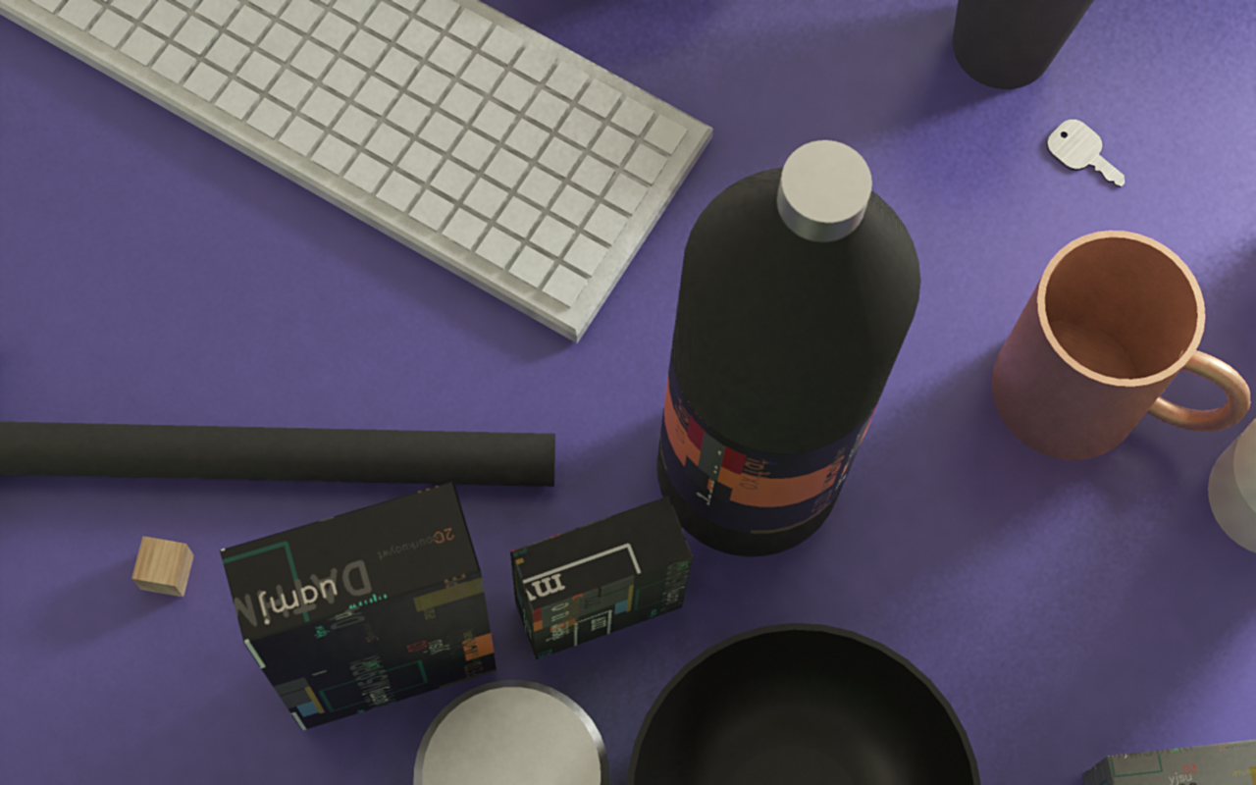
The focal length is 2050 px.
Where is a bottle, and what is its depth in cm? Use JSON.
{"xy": [782, 348], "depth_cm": 72.7}
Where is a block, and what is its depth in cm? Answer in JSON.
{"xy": [163, 566], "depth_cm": 92.7}
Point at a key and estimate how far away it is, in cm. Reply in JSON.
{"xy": [1081, 150], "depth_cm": 103.0}
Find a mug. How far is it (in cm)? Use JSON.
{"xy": [1112, 333], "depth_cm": 99.0}
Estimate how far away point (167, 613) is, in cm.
94.0
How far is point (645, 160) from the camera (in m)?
1.006
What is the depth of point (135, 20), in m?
1.027
